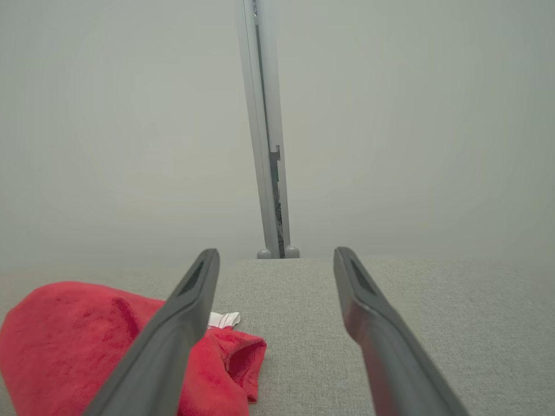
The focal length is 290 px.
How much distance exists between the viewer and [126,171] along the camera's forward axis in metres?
0.697

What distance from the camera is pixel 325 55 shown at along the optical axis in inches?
23.47

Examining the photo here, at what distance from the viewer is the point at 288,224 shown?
28.54 inches

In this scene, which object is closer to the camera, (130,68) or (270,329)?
(270,329)

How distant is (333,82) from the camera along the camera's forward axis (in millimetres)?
610

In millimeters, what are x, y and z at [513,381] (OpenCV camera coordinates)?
(185, 135, 208)

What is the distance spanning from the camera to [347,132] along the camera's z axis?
64.0 centimetres

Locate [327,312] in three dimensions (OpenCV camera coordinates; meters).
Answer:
(0.054, 0.114, 0.301)

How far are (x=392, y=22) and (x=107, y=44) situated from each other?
1.891ft

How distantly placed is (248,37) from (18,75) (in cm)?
53.3

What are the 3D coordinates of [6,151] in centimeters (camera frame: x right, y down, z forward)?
(-68.4, -14.3, 70.1)

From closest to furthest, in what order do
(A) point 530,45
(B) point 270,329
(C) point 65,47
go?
(B) point 270,329 → (A) point 530,45 → (C) point 65,47

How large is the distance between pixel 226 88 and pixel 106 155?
33.7 cm

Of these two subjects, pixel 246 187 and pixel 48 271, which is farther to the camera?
pixel 246 187

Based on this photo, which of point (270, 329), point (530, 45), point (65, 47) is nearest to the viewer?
point (270, 329)

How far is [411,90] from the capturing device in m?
0.601

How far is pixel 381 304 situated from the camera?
0.076 m

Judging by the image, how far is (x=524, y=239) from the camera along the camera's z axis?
2.215 ft

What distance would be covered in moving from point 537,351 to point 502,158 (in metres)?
0.522

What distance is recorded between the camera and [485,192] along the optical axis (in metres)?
0.651

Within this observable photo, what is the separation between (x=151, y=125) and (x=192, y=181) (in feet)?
0.499

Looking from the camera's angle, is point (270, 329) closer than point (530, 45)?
Yes

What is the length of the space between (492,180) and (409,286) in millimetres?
466
